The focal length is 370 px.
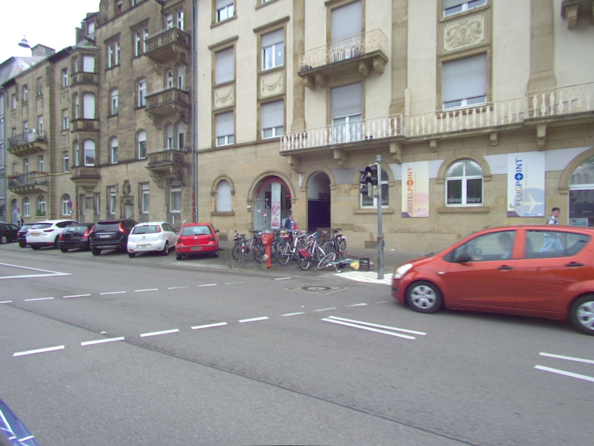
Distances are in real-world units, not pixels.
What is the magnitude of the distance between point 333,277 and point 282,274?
167 centimetres

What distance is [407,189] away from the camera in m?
15.4

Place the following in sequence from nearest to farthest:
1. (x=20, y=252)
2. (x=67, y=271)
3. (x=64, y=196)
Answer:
(x=67, y=271) → (x=20, y=252) → (x=64, y=196)

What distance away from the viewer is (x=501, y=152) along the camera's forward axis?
534 inches

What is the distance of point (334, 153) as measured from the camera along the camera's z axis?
17.2 m

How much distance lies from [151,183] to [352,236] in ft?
50.4

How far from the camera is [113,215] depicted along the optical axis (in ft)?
92.9

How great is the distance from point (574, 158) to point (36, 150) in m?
39.2

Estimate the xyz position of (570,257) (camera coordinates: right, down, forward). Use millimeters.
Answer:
(4124, 498, 5683)

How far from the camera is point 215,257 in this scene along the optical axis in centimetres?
1521

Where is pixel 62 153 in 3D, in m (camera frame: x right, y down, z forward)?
(-20.71, -5.99, 32.31)

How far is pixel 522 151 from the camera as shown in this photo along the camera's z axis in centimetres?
1313

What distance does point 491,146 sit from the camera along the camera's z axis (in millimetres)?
13721

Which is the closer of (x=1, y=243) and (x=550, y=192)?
(x=550, y=192)

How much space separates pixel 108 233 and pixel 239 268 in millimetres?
8349

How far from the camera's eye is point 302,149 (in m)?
18.1

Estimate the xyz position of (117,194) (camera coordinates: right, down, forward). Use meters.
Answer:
(-13.47, -2.05, 27.48)

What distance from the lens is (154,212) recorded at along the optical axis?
82.0 feet

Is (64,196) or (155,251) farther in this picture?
(64,196)

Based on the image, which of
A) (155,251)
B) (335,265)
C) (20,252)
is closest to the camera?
(335,265)

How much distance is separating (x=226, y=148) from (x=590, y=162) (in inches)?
645

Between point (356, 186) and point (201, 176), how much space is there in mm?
10252

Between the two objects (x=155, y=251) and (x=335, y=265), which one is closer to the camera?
(x=335, y=265)
